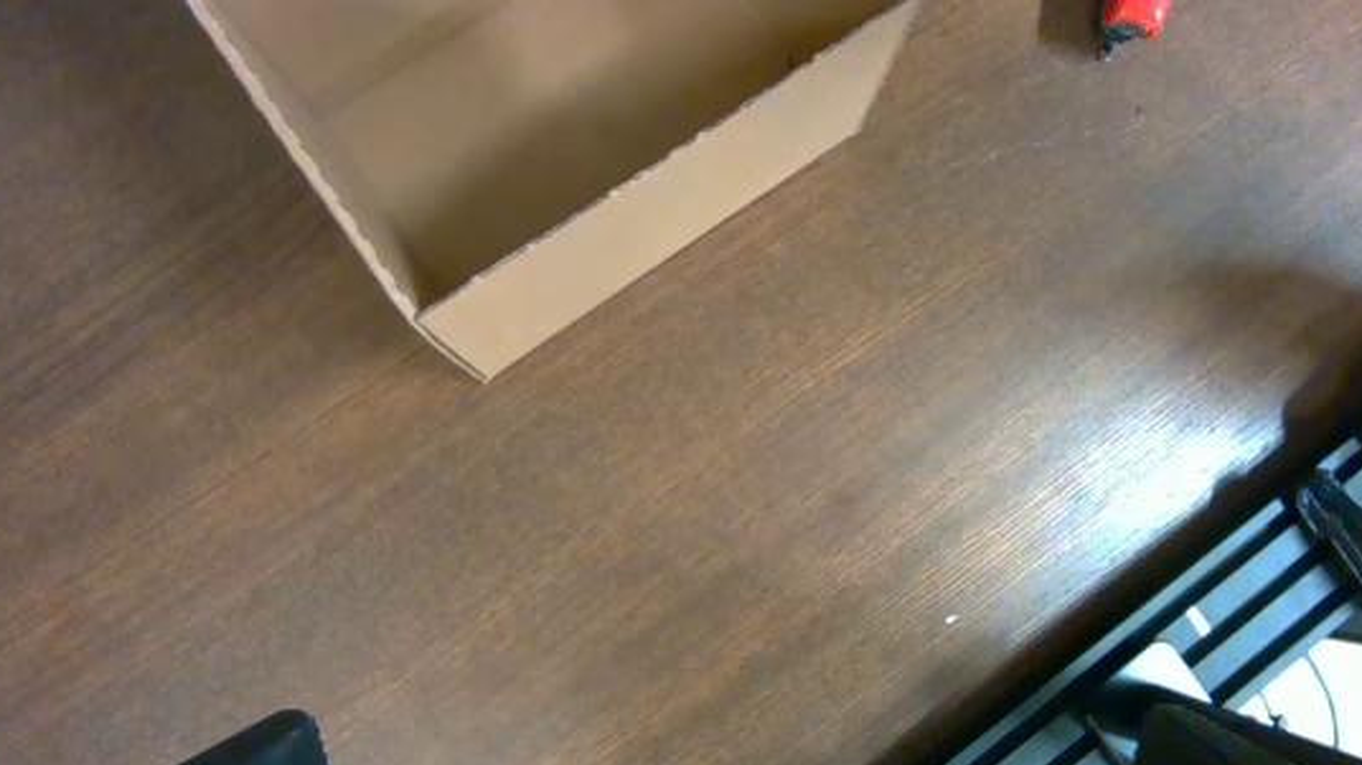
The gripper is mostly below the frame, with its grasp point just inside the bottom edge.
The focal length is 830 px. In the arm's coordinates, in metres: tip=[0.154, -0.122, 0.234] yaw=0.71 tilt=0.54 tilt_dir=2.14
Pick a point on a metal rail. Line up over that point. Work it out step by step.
Metal rail: pixel (1248, 636)
Where the gripper would land: (689, 583)
Error right in the image ≈ 0.236 m
Error up in the image ≈ -0.020 m
Image right, in the arm's axes = (cos(yaw), sin(yaw)) = (cos(0.71), sin(0.71)) = (0.758, 0.652)
Image up, in the arm's axes = (-sin(yaw), cos(yaw)) = (-0.652, 0.758)
Move = error right · image right + error up · image up = 0.236 · (0.758, 0.652) + (-0.020) · (-0.652, 0.758) = (0.192, 0.139) m
Goal = tip + move = (0.154, -0.122) + (0.192, 0.139) = (0.346, 0.017) m
Length of the move = √(0.192² + 0.139²) = 0.237 m
Lined up before moving (within 0.02 m)? 0.237 ≥ 0.02, so no
